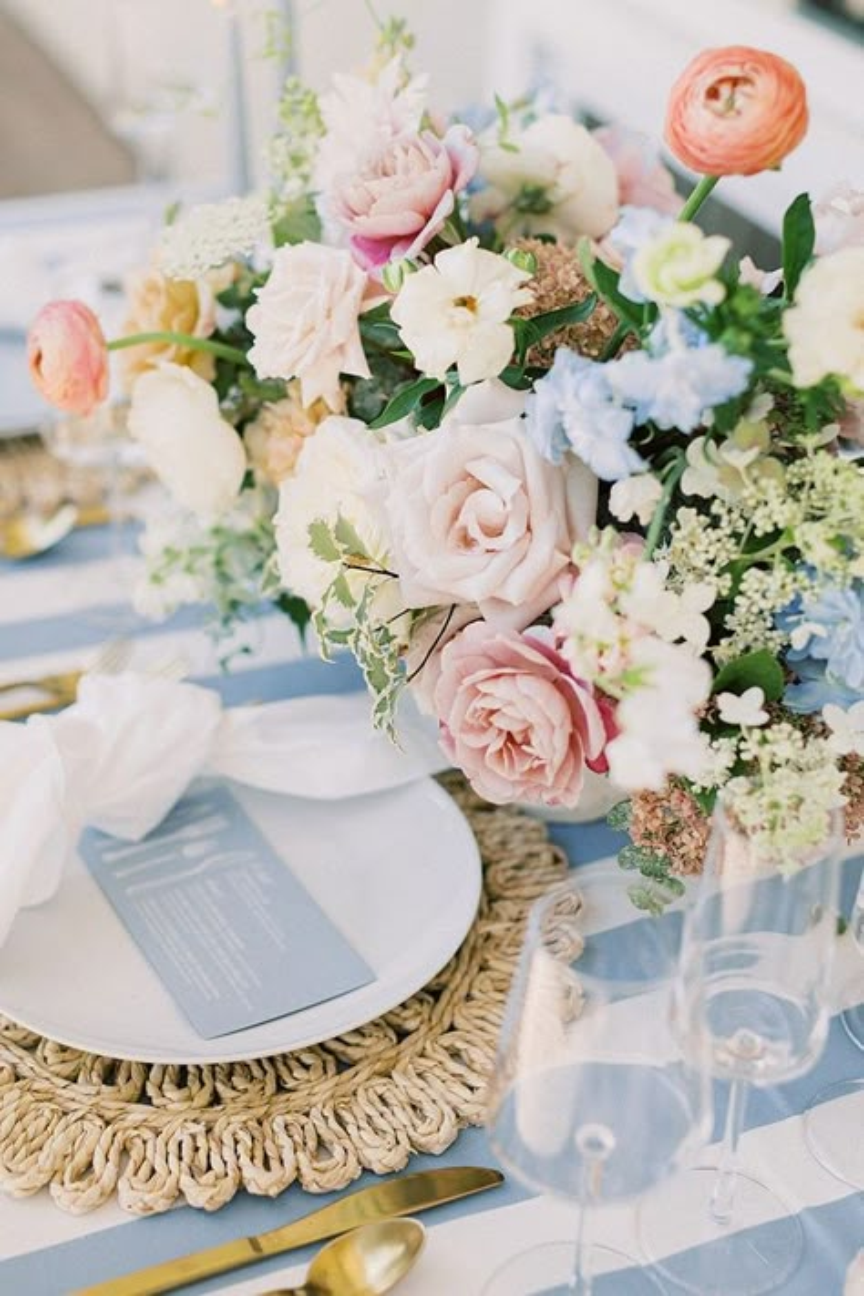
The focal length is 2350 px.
From the image, the width of the glass stem near (730,1156) is estimated at 0.3 inches.
From the image, the width of the blue menu card near (221,915) is estimated at 3.2 inches.
A gripper closing on the flower stem near (185,343) needs an opening of about 0.2 inches.
The pink peony near (516,717) is approximately 3.3 inches in width.
A straight line from the glass stem near (730,1156) to the flower stem near (185,343) would be 19.5 inches long.
